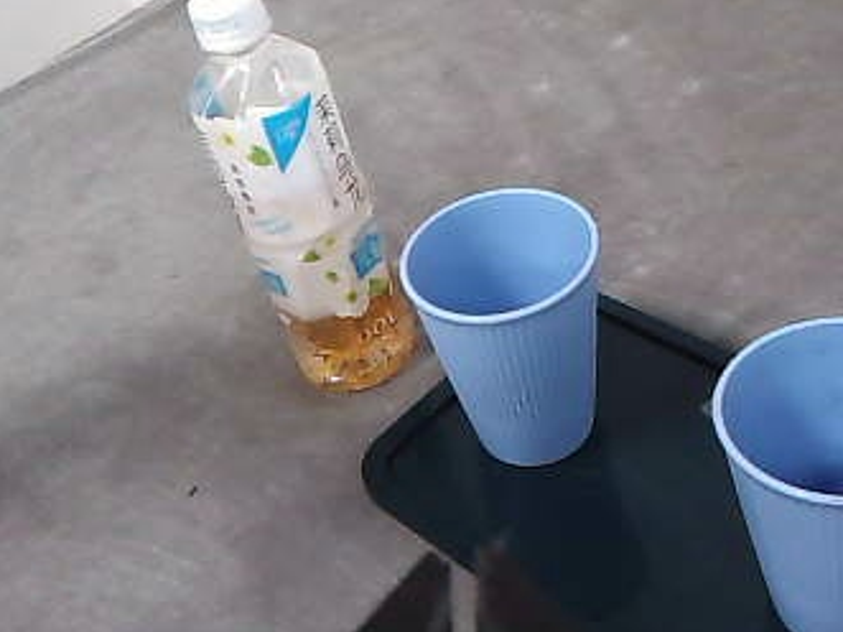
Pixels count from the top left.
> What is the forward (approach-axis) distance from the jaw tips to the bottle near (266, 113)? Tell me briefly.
About 366 mm, forward only.
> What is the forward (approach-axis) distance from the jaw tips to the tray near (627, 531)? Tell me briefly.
About 312 mm, forward only.
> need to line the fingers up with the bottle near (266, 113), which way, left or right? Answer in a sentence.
I'd say left.
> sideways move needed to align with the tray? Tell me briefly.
About 71 mm to the right.
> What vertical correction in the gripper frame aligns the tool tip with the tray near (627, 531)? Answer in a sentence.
You'd move 189 mm down.
